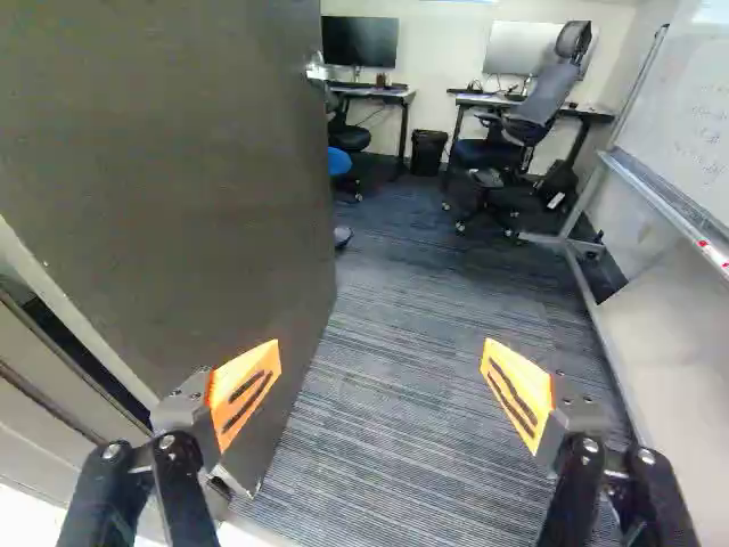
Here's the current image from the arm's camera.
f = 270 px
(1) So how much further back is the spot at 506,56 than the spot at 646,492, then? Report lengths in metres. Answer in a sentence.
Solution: Depth difference is 2.18 m.
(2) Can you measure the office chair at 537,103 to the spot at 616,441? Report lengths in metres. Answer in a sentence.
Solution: It's about 1.92 m.
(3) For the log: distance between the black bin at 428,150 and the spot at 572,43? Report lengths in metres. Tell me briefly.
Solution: ~1.46 m
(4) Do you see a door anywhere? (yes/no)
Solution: yes
